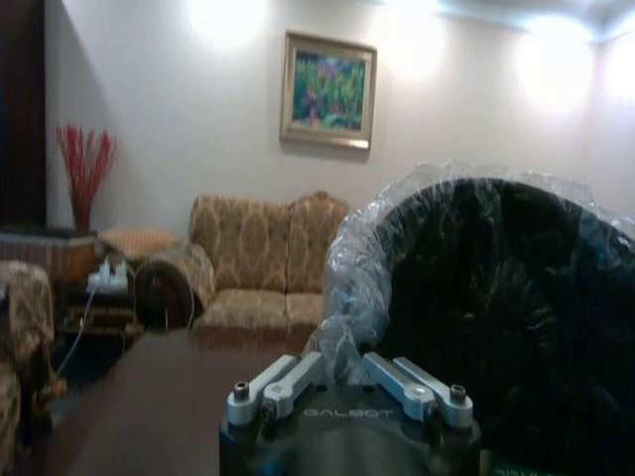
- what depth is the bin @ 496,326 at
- 264 millimetres
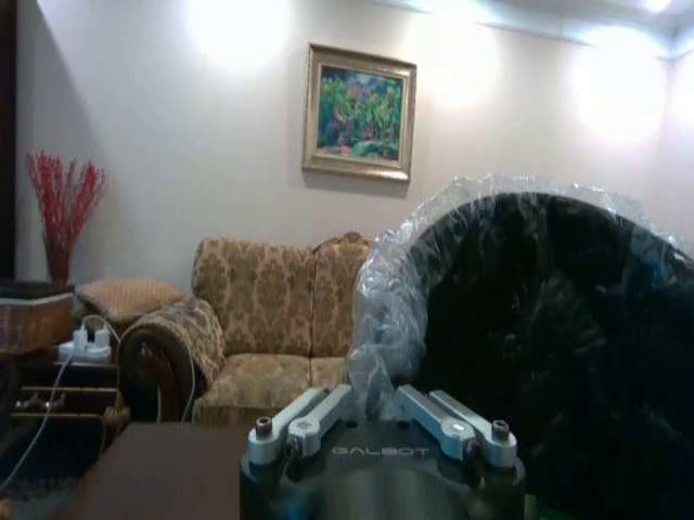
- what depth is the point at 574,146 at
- 2860 millimetres
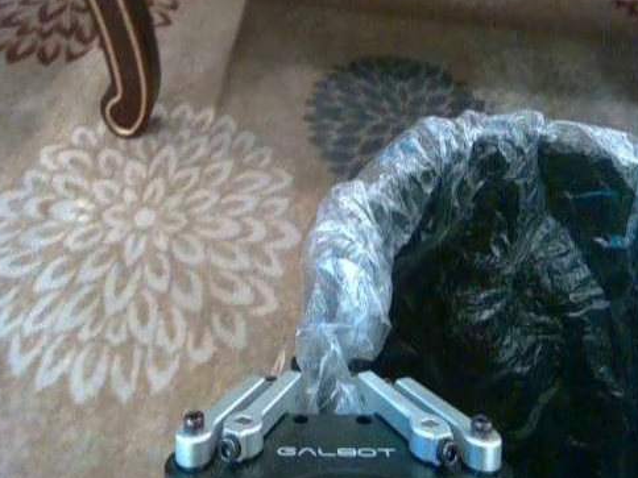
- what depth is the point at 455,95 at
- 892 millimetres
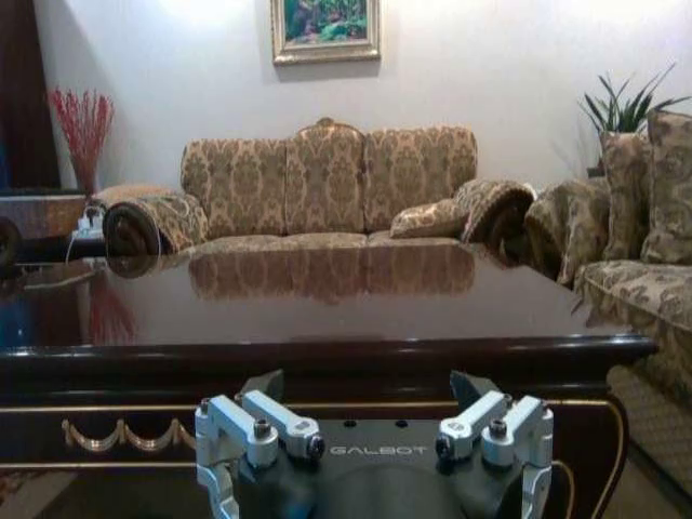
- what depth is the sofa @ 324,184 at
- 2405 millimetres
